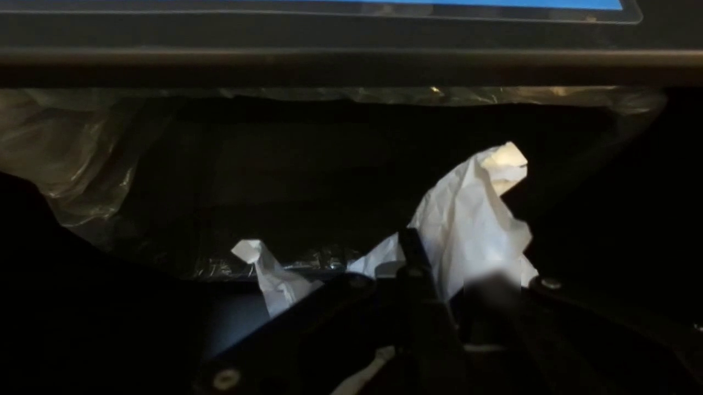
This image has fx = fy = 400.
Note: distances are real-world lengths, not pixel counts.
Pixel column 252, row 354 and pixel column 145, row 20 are 12.3 centimetres apart.
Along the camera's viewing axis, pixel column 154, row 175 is 36.2 centimetres out.
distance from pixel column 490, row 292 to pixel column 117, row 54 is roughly 14.6 centimetres
